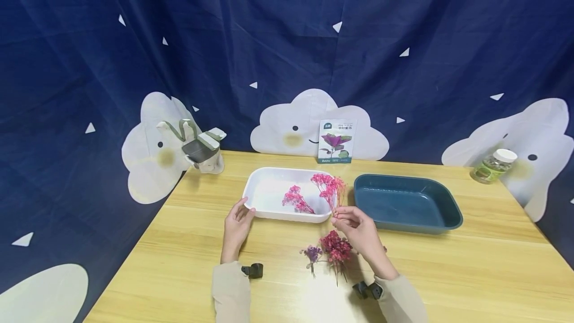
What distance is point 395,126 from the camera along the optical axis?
0.64m

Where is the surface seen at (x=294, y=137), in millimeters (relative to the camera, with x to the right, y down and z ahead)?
(19, -88, 698)

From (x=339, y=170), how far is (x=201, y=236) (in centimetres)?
46.1

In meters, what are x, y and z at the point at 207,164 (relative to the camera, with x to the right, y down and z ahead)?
(-0.250, 0.013, 0.643)

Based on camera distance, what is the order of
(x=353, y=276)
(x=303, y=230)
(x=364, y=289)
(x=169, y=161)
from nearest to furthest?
(x=364, y=289) < (x=353, y=276) < (x=303, y=230) < (x=169, y=161)

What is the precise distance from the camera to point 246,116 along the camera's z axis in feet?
2.21

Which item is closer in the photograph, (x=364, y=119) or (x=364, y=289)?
(x=364, y=289)

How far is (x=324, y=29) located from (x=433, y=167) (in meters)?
0.58

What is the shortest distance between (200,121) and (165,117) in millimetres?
132

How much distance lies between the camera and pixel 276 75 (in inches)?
22.85

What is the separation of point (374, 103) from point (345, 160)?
0.22 m

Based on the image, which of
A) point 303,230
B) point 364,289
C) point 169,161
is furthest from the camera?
point 169,161

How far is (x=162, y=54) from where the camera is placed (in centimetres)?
59.1

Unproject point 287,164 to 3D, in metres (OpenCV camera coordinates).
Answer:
(-0.006, 0.011, 0.724)

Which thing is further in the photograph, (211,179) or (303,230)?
(211,179)

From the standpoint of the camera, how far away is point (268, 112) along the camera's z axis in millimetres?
659

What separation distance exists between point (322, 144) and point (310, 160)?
0.08m

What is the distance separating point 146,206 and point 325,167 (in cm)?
53.5

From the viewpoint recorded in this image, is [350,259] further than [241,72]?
No

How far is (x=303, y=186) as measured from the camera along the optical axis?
2.098 ft

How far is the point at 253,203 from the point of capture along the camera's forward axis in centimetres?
57.4

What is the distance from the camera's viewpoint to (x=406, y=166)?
707 millimetres

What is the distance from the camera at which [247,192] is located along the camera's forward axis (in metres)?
0.58
